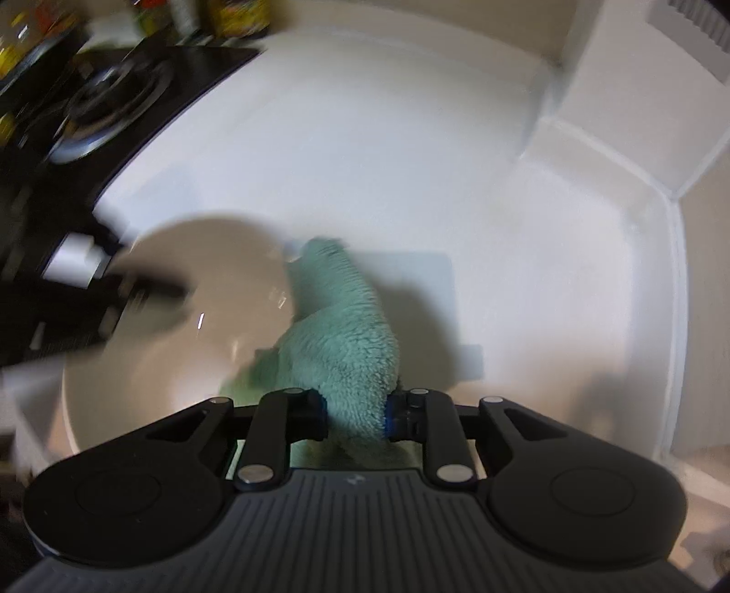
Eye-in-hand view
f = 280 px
Which of the point at (245, 477) and the point at (262, 412) is at the front, depth-wise? Reply in plain English.
Closer: the point at (245, 477)

Please tell me whether the point at (378, 423) or the point at (392, 527) is farther from the camera. Reply in plain English.
The point at (378, 423) is farther.

What's the camera depth reading for the point at (323, 516) in meters? Reply in plain English.
Somewhere near 0.043 m.

What's the depth of the point at (357, 537) in this frame in meters? Reply in plain English.
Its depth is about 0.038 m.

What's the 3D distance the point at (392, 527) to the point at (245, 477) in meters? Reply in plain English.
They're about 0.033 m apart.

How far is the point at (302, 434) from me, looking through this camera in meters? Reply in plain English.
Roughly 0.094 m.

how far between the point at (378, 423) and the point at (302, 434)
Answer in meters. Reply in plain English.
About 0.028 m.

